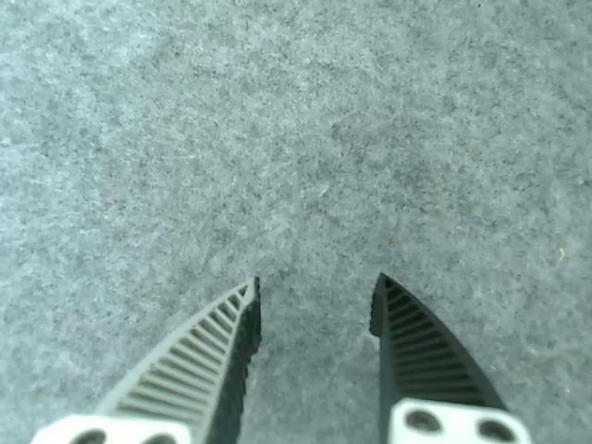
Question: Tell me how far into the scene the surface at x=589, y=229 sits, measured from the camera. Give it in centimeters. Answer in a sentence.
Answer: The range from the camera to the surface at x=589, y=229 is 17.5 centimeters.

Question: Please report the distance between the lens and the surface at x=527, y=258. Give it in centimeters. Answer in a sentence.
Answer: The surface at x=527, y=258 has a depth from the camera of 16.7 centimeters.

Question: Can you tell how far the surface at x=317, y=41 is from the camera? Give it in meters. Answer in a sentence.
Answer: The surface at x=317, y=41 appears at a camera distance of 0.161 meters.

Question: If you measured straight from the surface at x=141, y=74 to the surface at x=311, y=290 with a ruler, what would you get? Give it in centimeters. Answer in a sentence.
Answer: The direct distance between the surface at x=141, y=74 and the surface at x=311, y=290 works out to 9.6 centimeters.

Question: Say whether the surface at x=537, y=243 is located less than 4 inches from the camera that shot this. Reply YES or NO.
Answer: NO

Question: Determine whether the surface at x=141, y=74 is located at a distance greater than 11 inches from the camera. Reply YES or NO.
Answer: NO

